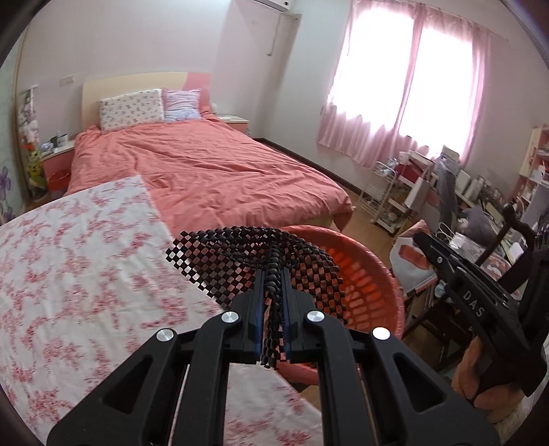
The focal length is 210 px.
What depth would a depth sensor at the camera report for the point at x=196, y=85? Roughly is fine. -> 194 cm
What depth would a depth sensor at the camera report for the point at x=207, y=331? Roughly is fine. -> 6 cm
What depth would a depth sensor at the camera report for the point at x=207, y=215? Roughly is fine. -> 75 cm
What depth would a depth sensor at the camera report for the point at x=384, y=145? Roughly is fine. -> 191 cm
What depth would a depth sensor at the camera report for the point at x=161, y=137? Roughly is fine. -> 141 cm
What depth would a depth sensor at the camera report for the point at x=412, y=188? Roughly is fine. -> 151 cm
